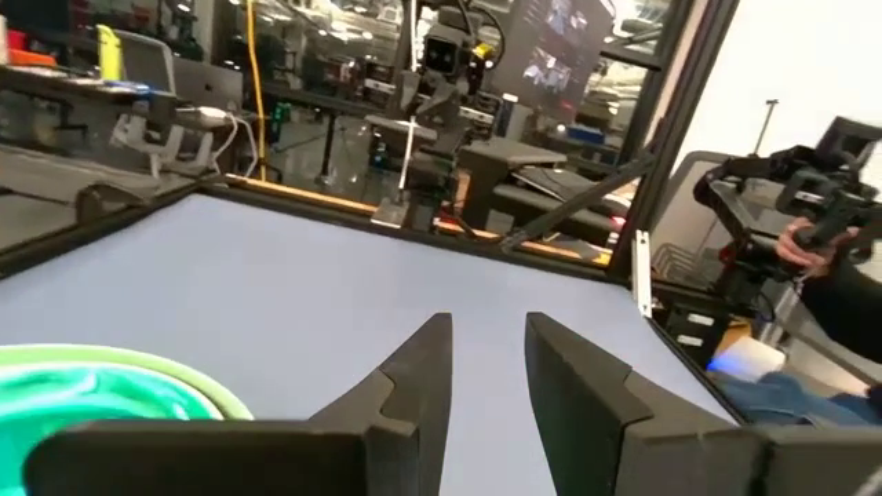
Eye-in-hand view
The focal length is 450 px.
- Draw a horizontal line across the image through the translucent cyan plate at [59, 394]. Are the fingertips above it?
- Yes.
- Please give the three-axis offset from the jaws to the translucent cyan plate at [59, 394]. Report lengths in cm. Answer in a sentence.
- I'd say 23.4 cm to the left, 11.0 cm down and 11.5 cm forward.
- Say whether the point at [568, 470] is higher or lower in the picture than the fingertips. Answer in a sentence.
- In the picture, the point at [568, 470] appears lower than the fingertips.
